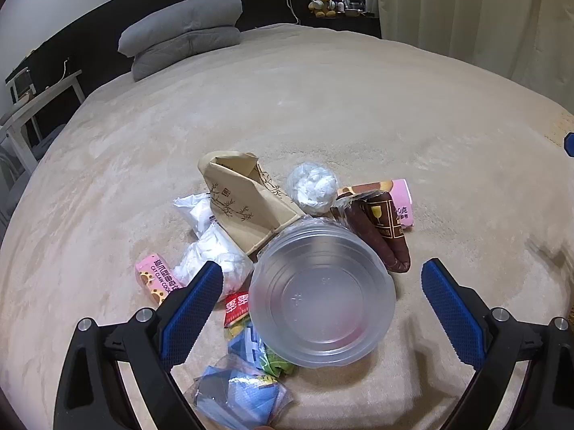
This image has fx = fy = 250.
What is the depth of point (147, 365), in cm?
4.2
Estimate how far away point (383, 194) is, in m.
0.142
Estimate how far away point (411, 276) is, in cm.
17.4
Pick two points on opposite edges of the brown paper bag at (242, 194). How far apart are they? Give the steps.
Actual size ≈ 5.7 cm
Edge pixels: (215, 217), (267, 173)
Size in the image = √((267 − 215)² + (217 − 173)²) = 68 px
